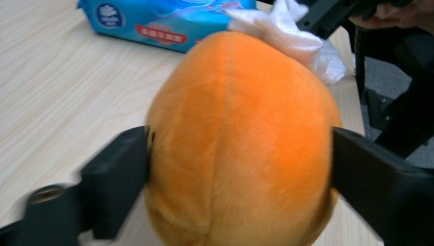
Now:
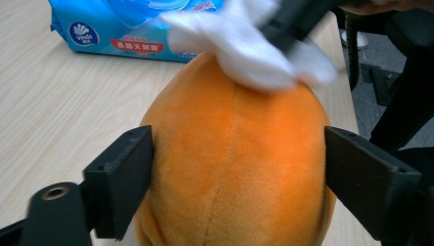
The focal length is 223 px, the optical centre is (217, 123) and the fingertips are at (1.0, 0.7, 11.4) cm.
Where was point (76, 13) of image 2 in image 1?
out of view
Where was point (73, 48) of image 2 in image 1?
[95, 29]
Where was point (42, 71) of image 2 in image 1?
[62, 46]
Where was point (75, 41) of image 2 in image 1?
[99, 22]
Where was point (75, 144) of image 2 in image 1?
[92, 121]
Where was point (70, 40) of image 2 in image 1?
[94, 20]
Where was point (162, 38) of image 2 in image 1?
[187, 30]
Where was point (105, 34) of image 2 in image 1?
[132, 18]
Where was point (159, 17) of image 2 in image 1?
[188, 9]
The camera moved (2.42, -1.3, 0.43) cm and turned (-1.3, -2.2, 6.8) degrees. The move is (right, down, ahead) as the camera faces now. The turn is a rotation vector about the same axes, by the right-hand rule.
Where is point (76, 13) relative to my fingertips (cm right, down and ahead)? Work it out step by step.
In image 1: out of view, so can't triangulate
Depth ≈ 23.6 cm
Right of the camera ≈ -15.1 cm
Down from the camera ≈ -11.7 cm
Offset = (right, down, depth) - fingertips = (-15.1, -11.7, 23.6) - (1.0, 0.7, 11.4) = (-16.1, -12.4, 12.2) cm
Between the fingers? no
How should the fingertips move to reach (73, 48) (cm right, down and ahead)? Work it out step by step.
In image 1: (95, 29)
Lens distortion: small
Corrected for the turn = (95, 29) rotated by (1.3, 2.2, -6.8) degrees = (95, 40)
Disparity in x = 95 - 73 = 22 px
Pixels from centre = 95 - 217 = -122 px
Depth = (focal length × move right - pixels from centre × move ahead) / disparity = (223 × 2.42 - (-122) × 0.43) / 22 = (539.66 - (-52.46)) / 22 = 592.12 / 22 = 26.9 cm
Right of the camera ≈ -17.6 cm
Down from the camera ≈ -9.1 cm
Offset = (right, down, depth) - fingertips = (-17.6, -9.1, 26.9) - (1.0, 0.7, 11.4) = (-18.6, -9.8, 15.5) cm
Between the fingers? no
